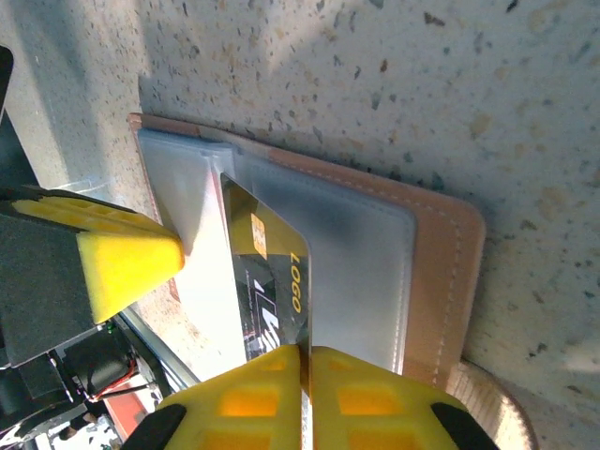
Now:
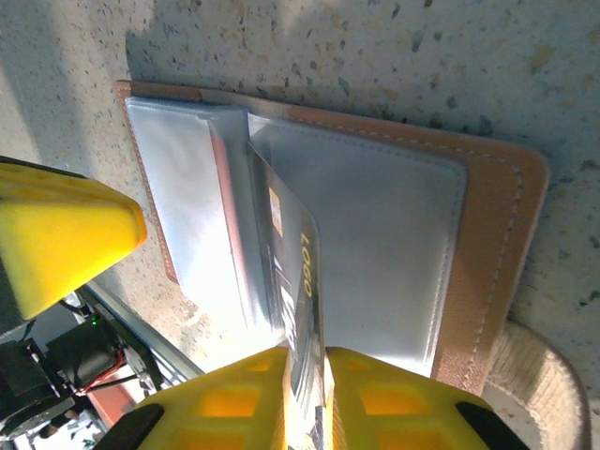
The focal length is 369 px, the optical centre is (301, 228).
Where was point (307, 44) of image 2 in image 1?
[285, 95]
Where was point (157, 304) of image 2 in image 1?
[165, 318]
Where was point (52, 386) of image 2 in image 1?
[67, 391]
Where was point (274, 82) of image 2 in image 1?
[259, 125]
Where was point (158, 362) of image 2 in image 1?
[167, 374]
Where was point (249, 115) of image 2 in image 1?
[237, 154]
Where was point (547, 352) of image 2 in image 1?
[502, 397]
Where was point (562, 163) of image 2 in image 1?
[504, 221]
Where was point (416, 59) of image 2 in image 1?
[376, 116]
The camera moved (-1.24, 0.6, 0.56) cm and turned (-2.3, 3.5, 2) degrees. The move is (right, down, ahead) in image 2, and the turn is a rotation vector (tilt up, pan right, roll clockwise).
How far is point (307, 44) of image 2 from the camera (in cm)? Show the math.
Same point in image 1: (285, 95)
Lens distortion: small
With the camera's turn undone = (285, 95) rotated by (2.3, -3.5, -2) degrees = (257, 78)
Shift in x = 257 − 307 = -50 px
Pixels from centre = 257 − 301 = -44 px
Depth = (focal length × move right − pixels from centre × move ahead) / shift = (369 × (-1.24) − (-44) × 0.56) / (-50) = (-457.56 − (-24.64)) / (-50) = -432.92 / (-50) = 8.7 cm
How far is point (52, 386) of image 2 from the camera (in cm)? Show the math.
Same point in image 1: (67, 391)
Lens distortion: small
With the camera's turn undone = (67, 391) rotated by (2.3, -3.5, -2) degrees = (44, 388)
Shift in x = 44 − 52 = -8 px, too small to triangulate
Depth ≈ 36.8 cm
